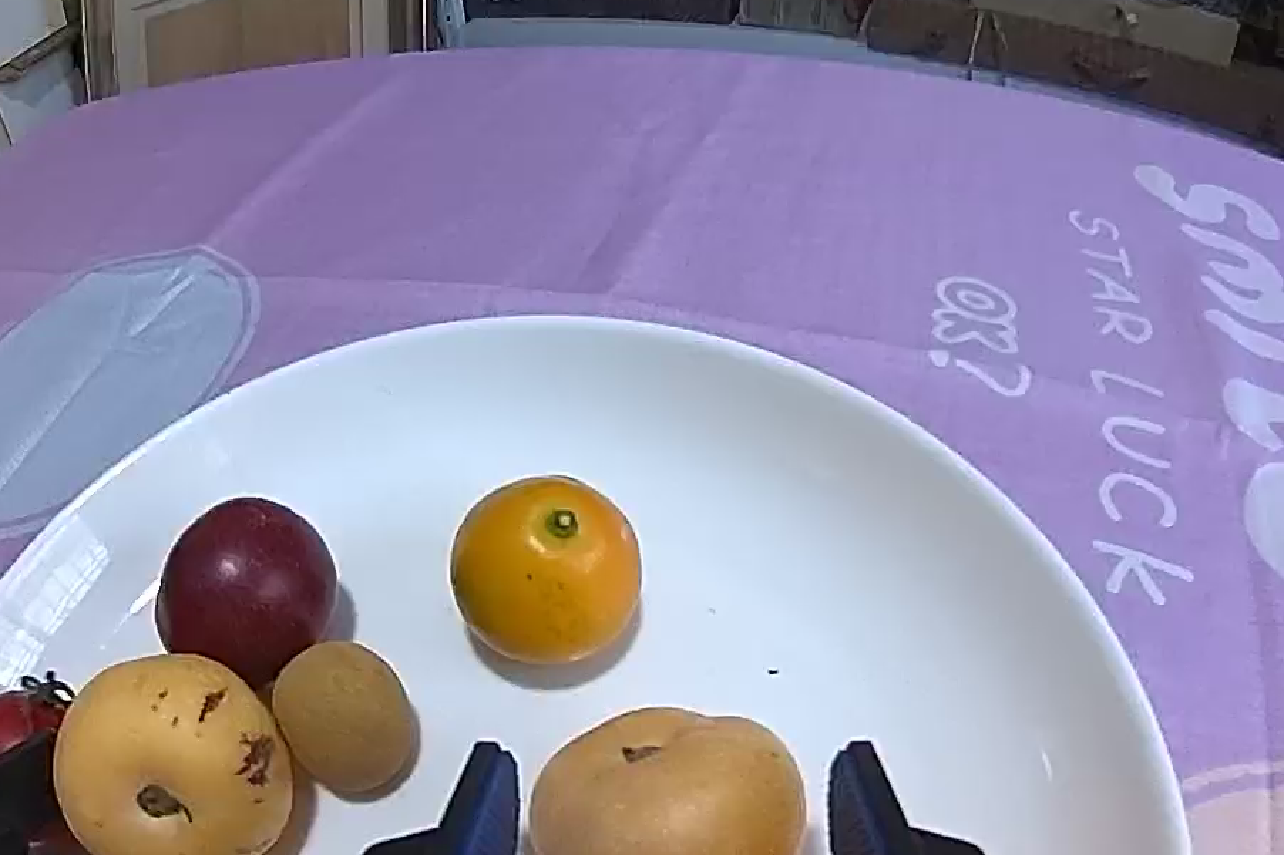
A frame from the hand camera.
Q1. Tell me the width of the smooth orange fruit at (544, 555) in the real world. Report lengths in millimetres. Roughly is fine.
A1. I'd put it at 36mm.

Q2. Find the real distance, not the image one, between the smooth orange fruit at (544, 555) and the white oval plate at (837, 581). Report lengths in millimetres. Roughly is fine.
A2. That's roughly 65mm.

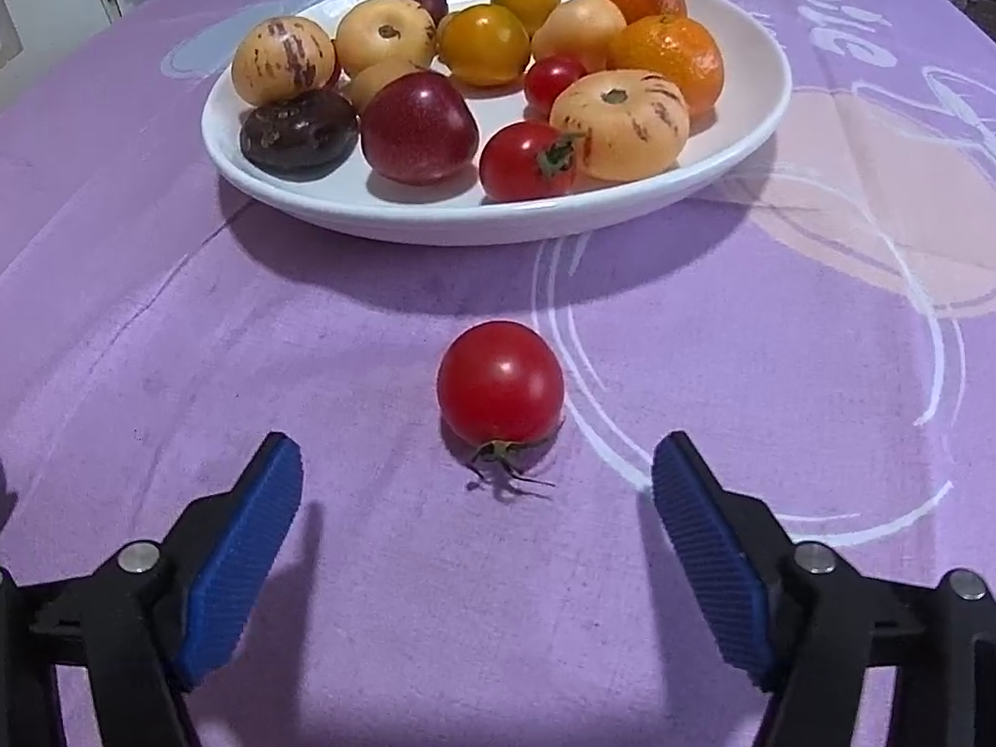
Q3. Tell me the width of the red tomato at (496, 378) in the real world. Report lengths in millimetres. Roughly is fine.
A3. I'd put it at 30mm.

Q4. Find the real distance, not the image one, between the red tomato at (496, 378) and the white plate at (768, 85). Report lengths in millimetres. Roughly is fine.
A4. That's roughly 167mm.

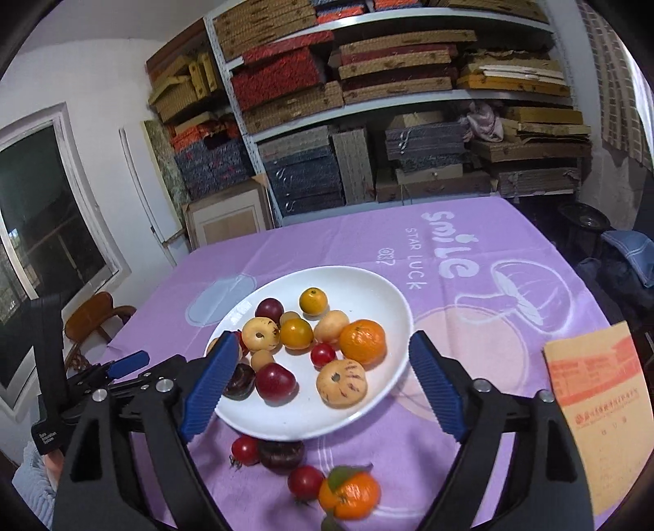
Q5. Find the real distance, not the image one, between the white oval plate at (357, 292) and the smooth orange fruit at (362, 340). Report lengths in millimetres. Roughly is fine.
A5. That's roughly 112mm.

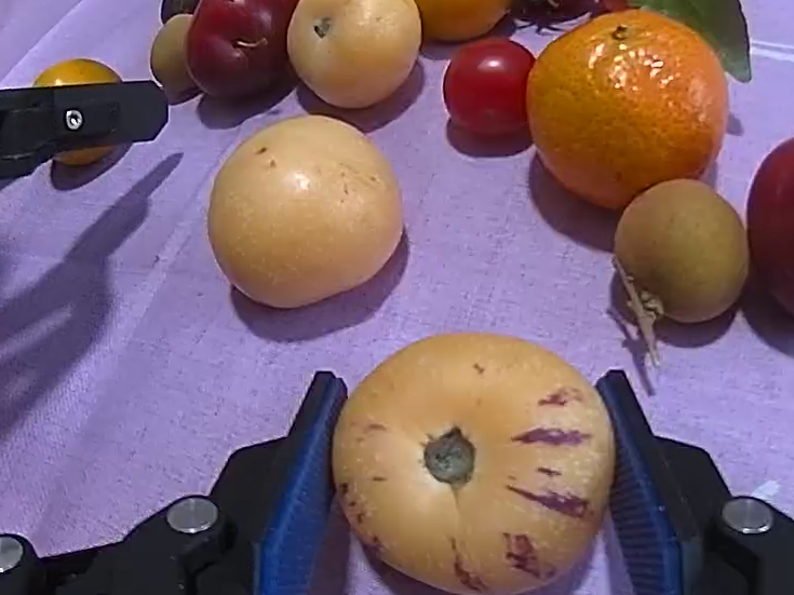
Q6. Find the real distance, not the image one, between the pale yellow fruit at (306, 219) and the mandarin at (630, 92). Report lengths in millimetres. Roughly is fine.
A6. That's roughly 72mm.

